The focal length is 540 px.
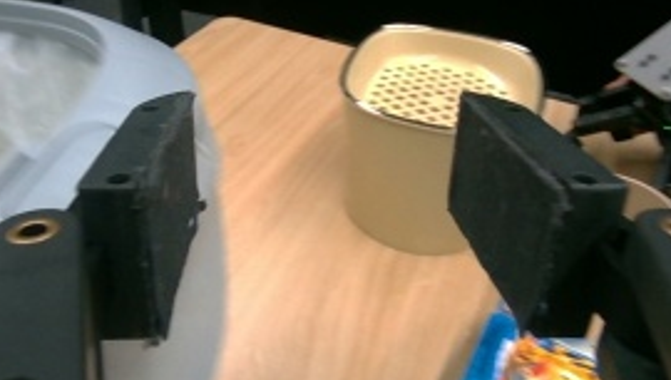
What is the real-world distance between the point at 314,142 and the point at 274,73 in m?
0.14

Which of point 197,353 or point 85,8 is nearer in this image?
point 197,353

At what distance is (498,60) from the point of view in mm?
443

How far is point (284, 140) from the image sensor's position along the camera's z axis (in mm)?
540

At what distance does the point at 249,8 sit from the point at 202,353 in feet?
4.81

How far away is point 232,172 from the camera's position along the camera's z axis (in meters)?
0.50

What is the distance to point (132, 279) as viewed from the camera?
79 mm

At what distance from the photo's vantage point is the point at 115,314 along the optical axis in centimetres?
8.1

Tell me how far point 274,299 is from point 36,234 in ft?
1.12

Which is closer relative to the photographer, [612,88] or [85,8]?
[612,88]

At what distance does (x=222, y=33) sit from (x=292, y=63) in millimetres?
123

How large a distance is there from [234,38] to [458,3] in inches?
25.95

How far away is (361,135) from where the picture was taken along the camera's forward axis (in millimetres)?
392

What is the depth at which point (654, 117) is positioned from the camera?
0.47 metres

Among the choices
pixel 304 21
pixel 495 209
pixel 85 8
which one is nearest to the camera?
pixel 495 209

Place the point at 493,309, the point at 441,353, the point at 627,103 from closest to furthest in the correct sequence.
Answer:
1. the point at 441,353
2. the point at 493,309
3. the point at 627,103

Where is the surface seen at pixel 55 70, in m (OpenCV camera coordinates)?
(-0.110, -0.047, 0.200)

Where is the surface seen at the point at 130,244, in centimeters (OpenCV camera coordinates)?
(-3.0, 0.8, 7.7)

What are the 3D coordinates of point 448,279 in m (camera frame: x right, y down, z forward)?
(0.085, 0.068, 0.430)

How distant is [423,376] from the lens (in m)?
0.37

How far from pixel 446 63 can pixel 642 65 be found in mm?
150

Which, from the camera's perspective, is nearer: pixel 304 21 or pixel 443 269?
pixel 443 269

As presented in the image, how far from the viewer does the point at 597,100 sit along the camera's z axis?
19.78 inches
